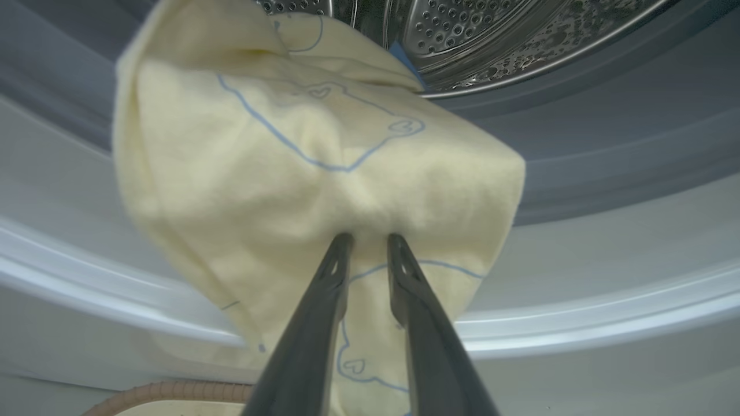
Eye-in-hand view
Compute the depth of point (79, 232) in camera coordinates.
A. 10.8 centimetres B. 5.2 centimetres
A.
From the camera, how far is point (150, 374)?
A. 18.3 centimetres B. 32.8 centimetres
A.
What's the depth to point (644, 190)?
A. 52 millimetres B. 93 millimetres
B.
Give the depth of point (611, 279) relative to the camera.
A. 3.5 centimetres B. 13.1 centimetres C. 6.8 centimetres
B.
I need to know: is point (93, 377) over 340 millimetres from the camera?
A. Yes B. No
B.
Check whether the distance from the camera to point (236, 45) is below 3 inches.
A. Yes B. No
B.
